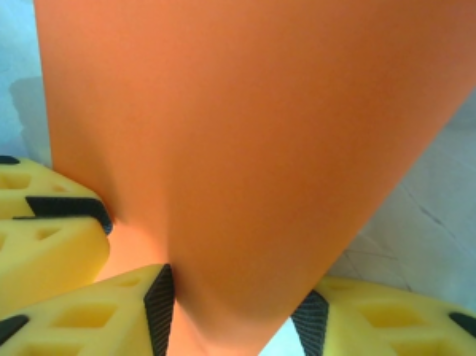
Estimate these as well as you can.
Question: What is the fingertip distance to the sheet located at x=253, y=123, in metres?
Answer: 0.052

